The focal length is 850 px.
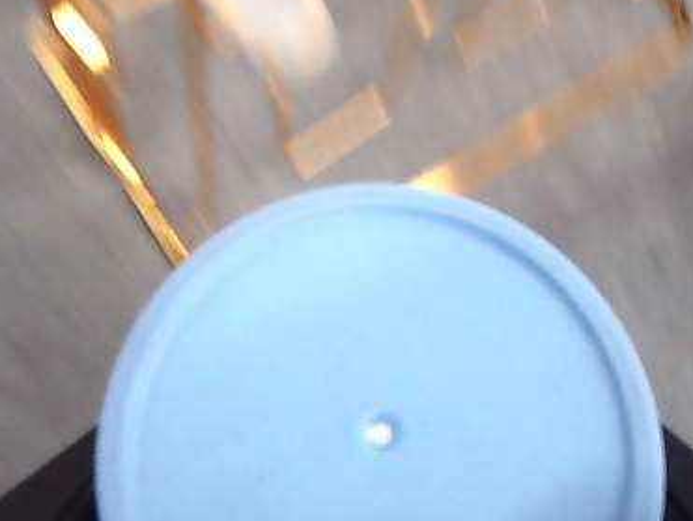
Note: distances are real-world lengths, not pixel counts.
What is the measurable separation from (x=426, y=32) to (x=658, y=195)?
11.1 centimetres

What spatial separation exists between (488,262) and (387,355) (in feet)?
0.048

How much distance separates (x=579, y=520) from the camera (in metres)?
0.082

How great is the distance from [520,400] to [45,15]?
0.967 feet

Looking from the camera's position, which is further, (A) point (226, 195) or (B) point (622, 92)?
(B) point (622, 92)

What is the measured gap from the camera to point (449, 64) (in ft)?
1.095

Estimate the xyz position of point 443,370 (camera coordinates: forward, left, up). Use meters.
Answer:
(0.086, -0.010, -0.011)

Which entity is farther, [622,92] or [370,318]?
[622,92]

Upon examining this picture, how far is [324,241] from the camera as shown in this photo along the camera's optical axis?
8.9cm

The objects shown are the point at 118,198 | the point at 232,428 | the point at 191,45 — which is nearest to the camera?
the point at 232,428

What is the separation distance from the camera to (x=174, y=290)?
0.086 metres

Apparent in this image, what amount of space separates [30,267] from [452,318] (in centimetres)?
24.0

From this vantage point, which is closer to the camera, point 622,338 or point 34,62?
point 622,338

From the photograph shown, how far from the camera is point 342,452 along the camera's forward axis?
0.083 metres

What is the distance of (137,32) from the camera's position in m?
0.326

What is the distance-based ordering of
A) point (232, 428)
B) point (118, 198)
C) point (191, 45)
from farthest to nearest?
point (191, 45) → point (118, 198) → point (232, 428)

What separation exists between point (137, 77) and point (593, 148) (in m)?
0.178

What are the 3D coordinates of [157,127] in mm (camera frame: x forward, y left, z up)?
(315, 70, 49)

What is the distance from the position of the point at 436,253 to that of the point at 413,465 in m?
0.022

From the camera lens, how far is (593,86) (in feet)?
1.107

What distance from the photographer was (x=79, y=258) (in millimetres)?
299

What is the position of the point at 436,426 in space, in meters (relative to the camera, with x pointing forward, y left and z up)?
(0.084, -0.009, -0.016)

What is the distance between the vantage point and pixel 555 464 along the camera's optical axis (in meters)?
0.083
